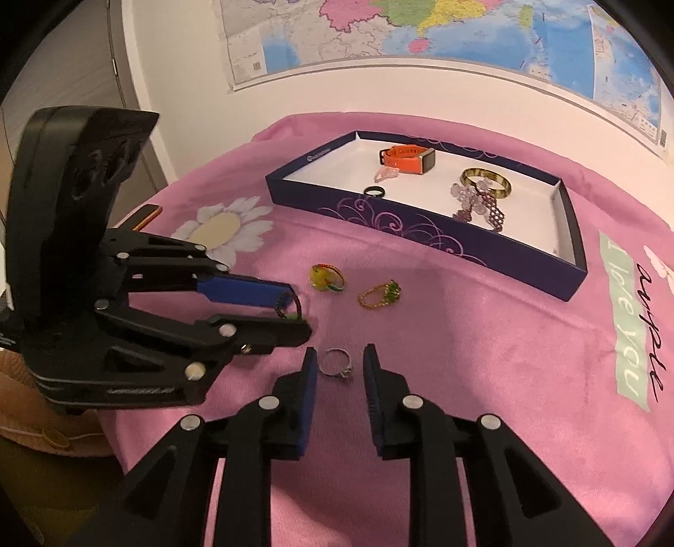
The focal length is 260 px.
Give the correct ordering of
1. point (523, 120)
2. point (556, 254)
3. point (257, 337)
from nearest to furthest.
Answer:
1. point (257, 337)
2. point (556, 254)
3. point (523, 120)

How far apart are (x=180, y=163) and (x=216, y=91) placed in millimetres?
570

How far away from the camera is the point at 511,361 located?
0.388 feet

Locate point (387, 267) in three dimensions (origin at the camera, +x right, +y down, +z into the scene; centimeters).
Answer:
(3.4, -1.7, 17.9)

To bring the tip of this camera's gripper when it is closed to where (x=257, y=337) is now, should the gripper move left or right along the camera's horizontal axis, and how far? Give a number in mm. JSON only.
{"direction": "left", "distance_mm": 40}

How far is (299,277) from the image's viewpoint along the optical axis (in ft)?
0.597

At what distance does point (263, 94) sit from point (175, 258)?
0.578m

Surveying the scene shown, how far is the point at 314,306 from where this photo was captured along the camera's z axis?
0.535 feet

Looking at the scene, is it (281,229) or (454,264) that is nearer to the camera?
(454,264)

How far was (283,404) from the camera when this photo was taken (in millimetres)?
77

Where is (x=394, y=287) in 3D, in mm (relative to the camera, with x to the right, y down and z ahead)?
(34, -2, 154)

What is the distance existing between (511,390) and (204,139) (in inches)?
40.60

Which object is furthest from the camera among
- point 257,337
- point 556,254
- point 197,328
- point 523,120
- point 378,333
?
point 523,120

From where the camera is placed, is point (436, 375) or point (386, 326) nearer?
point (436, 375)

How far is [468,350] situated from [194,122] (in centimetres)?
104.7

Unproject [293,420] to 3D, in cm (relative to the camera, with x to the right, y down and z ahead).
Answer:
(-1.4, 4.1, 7.3)

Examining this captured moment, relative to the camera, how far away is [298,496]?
88 millimetres

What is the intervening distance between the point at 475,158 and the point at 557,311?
0.735ft

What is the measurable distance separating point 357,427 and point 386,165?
28.3 centimetres

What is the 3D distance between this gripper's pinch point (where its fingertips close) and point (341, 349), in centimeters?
1.2

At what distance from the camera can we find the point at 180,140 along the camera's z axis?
81.5cm

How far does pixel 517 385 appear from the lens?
4.26 inches

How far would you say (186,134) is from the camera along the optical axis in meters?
0.761

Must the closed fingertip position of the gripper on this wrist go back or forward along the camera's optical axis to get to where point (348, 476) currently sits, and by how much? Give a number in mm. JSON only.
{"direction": "back", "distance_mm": 36}

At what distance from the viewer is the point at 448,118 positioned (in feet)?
1.047

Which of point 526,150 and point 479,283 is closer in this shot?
point 479,283

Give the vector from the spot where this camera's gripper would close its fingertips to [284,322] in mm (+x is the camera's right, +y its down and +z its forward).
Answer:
(-29, -21, 1)
